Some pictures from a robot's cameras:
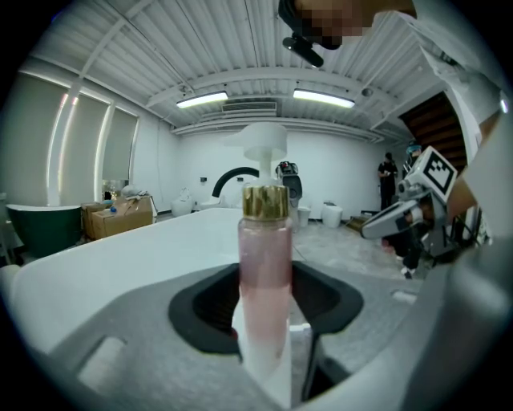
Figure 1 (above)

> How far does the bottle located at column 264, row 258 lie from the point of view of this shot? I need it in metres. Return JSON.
{"value_m": 0.11}
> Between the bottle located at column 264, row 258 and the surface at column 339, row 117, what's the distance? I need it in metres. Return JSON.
{"value_m": 3.72}
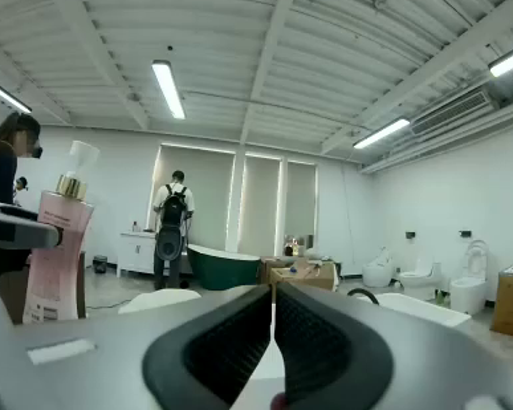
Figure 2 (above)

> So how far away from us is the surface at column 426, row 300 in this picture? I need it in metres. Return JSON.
{"value_m": 2.30}
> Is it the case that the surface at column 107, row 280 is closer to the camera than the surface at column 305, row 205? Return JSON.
{"value": true}
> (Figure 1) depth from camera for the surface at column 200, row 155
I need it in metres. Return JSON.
{"value_m": 3.15}
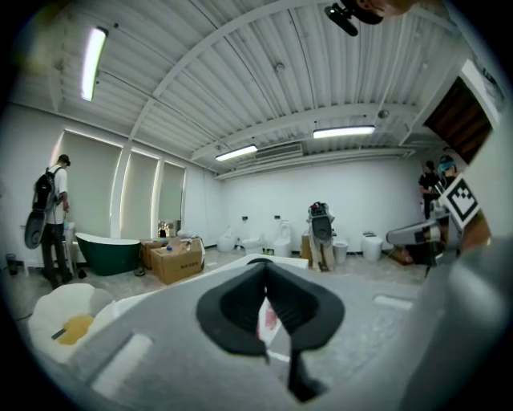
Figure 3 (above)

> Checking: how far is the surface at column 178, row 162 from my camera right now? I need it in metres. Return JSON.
{"value_m": 2.91}
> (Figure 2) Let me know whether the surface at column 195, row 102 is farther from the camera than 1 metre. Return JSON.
{"value": true}
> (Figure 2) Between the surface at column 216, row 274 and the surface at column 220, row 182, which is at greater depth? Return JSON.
{"value": "surface at column 220, row 182"}
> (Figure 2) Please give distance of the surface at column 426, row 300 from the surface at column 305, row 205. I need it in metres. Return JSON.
{"value_m": 2.76}
